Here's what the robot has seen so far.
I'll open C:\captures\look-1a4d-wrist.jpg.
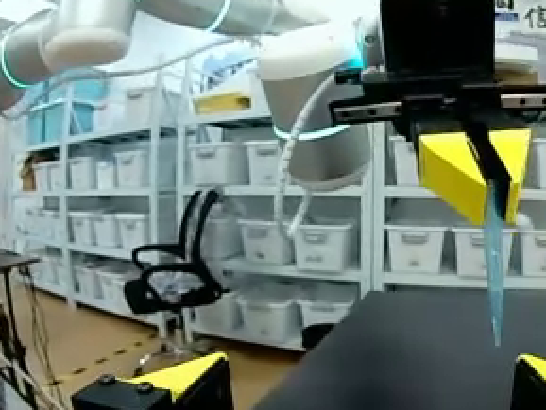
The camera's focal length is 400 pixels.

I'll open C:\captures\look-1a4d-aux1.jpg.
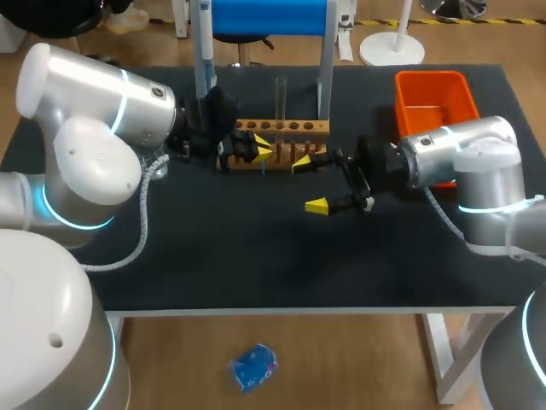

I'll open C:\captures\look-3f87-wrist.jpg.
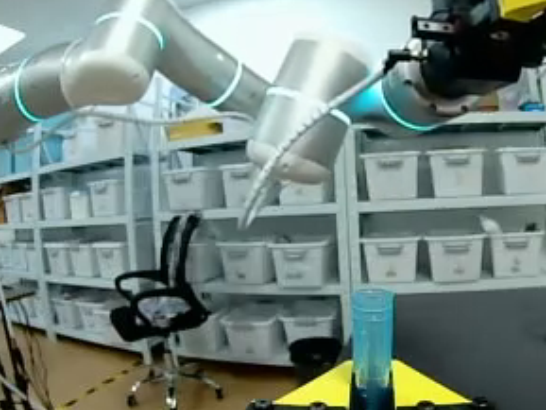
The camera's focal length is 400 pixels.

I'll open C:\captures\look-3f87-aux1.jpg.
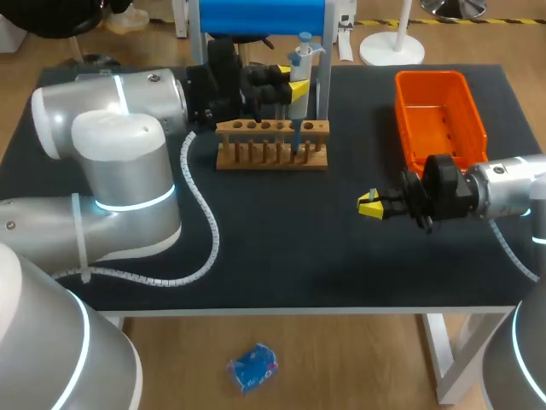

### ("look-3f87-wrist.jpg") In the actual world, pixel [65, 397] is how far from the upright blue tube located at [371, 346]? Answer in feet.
8.0 feet.

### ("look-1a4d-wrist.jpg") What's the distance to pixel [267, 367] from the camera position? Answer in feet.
6.7 feet.

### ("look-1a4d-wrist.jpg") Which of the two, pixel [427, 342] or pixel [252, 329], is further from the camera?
Pixel [252, 329].

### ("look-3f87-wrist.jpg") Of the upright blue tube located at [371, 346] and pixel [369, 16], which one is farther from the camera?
Pixel [369, 16].

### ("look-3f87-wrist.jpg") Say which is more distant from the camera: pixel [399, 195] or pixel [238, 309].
Pixel [238, 309].

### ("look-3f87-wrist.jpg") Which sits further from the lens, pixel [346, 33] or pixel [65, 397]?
Pixel [346, 33].

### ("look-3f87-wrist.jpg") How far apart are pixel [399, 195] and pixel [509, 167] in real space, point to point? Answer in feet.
1.9 feet.

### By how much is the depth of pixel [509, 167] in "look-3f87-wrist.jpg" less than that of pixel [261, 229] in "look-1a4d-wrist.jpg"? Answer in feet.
1.4 feet.

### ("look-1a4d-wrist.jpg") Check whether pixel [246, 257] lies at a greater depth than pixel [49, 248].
No.

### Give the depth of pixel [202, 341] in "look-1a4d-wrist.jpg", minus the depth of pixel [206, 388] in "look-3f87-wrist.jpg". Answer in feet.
1.3 feet.

